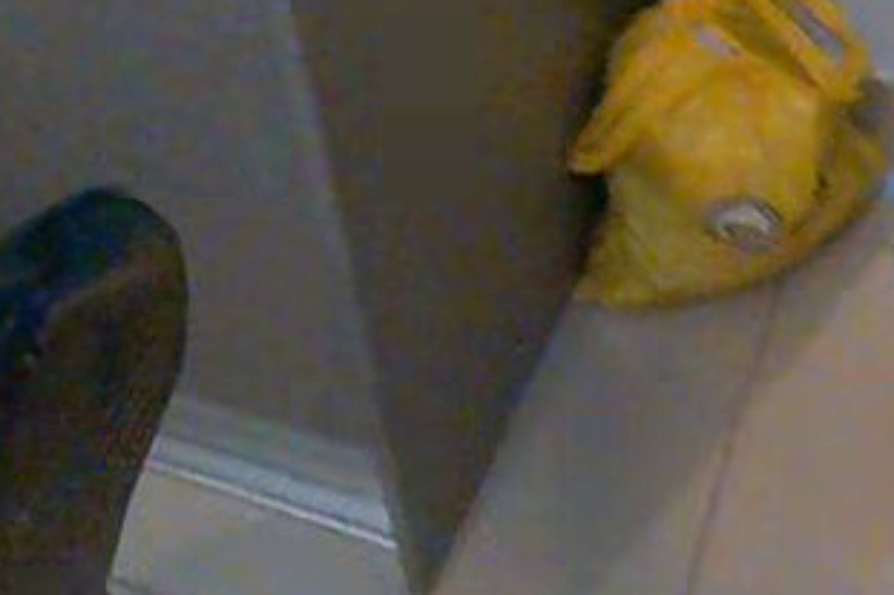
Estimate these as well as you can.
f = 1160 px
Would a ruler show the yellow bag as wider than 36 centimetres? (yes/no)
No.
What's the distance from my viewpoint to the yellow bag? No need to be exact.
91 centimetres.
